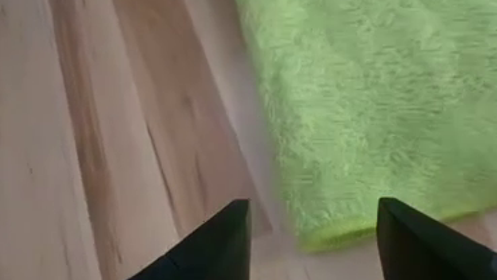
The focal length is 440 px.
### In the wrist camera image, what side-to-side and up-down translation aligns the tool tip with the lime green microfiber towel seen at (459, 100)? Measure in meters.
In its own frame, the gripper should go toward the lime green microfiber towel by 0.073 meters right and 0.005 meters up.

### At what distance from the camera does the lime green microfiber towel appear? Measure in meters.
The lime green microfiber towel is at a depth of 0.198 meters.

